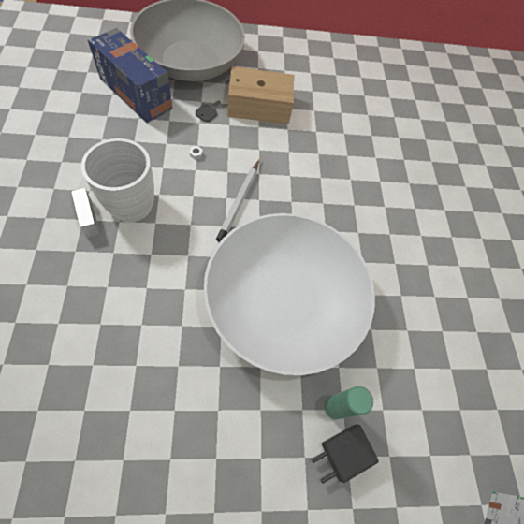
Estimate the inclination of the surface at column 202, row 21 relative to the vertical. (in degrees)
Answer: 44
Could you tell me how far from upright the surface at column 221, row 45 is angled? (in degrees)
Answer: 58
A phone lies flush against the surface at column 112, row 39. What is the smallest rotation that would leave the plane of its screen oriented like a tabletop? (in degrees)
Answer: 0
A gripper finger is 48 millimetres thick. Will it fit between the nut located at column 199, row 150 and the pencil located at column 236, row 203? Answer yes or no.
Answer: yes
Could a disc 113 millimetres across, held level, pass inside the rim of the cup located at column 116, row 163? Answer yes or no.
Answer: no
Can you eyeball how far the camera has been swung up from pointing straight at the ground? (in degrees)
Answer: 26
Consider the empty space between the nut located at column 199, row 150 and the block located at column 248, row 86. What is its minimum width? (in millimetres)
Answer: 80
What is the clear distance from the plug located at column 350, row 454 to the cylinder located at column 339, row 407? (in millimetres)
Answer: 11
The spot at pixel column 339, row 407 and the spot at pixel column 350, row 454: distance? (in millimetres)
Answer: 54
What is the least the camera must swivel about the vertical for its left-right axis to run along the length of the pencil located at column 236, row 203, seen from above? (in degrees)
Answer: 70
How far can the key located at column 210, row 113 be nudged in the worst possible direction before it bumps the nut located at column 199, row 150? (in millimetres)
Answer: 56
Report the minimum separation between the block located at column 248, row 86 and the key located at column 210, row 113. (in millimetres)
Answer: 13
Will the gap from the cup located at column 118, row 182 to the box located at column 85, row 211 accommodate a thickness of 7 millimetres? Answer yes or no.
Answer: yes
